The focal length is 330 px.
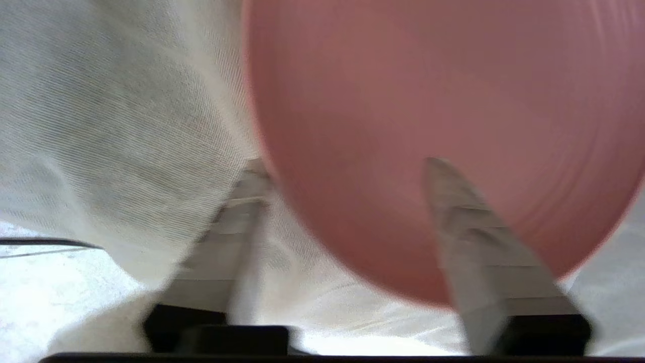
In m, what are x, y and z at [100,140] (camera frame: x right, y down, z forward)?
(-0.078, -0.016, 0.113)

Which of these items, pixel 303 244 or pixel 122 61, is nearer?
pixel 122 61

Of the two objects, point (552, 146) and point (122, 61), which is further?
point (552, 146)

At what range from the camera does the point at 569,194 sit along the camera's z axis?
16.5 cm

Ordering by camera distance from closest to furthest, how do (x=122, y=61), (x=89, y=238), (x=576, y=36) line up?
(x=122, y=61), (x=89, y=238), (x=576, y=36)

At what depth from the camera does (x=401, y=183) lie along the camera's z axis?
0.494ft

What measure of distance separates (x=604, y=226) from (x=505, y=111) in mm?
71

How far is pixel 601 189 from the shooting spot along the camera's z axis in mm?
161

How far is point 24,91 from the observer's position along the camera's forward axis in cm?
10.3

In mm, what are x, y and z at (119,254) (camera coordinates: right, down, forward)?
(-85, 29, 136)

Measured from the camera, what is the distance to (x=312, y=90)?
0.128 m

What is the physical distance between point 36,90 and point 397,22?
0.133m

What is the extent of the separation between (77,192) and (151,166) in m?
0.027

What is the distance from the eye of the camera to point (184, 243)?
5.27 inches

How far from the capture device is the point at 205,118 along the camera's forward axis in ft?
0.394

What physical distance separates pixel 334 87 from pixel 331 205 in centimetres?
4.8

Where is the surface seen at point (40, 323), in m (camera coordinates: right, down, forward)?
(-0.432, 0.209, 0.496)

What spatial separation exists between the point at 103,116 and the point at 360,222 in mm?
103

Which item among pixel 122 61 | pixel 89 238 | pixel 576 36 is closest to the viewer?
pixel 122 61

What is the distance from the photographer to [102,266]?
520 mm

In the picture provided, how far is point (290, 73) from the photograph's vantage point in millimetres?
123

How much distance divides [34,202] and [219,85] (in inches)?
3.14

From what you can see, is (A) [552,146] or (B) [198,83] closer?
(B) [198,83]
